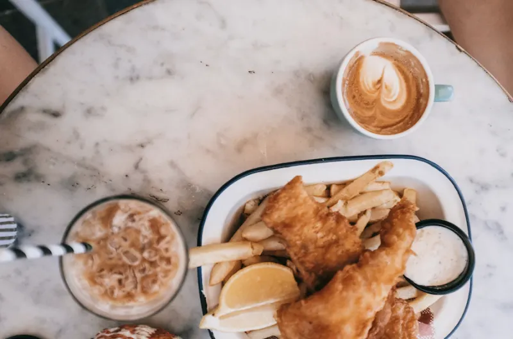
Can you tell how far the white coffee cup is from the camera? Answer in a sentence. The white coffee cup has a depth from the camera of 55.2 cm.
Tell me how far into the scene the iced coffee glass sits, measured from the camera. Answer in a sentence. From the viewpoint of this photo, the iced coffee glass is 52.5 cm away.
Say how far the lemon wedge near [257, 288] is from the white coffee cup near [367, 50]. Answer in a sentence. The distance from the lemon wedge near [257, 288] to the white coffee cup near [367, 50] is 21.0 cm.
